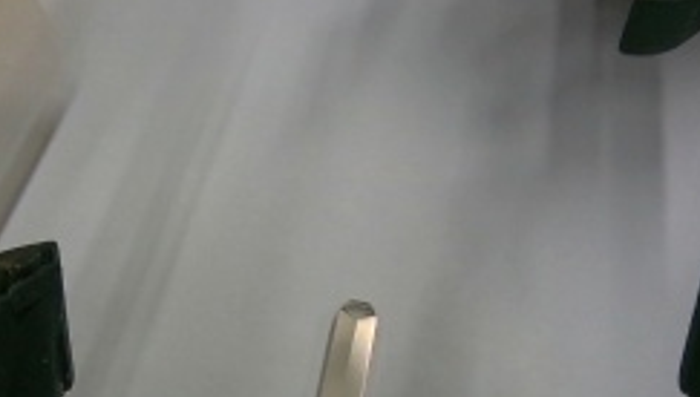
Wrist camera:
Which is closer: pixel 663,309, pixel 298,119?
Pixel 663,309.
What's the z-distance of pixel 142,211 from the camera? Round it.
0.21 metres.
Which is closer to the camera if you compare pixel 375,329 and pixel 514,171?
Pixel 375,329.
Please determine how far apart pixel 375,329 and pixel 514,171 are. Round it.
0.08 metres.
Checking: how far is pixel 375,194 from my camera right now? Round it.
0.22 metres.
Estimate the camera's range to pixel 110,268. Round it.
0.20 metres.
Between pixel 375,194 and pixel 142,211, what's the distance? Round it.
0.08 metres.
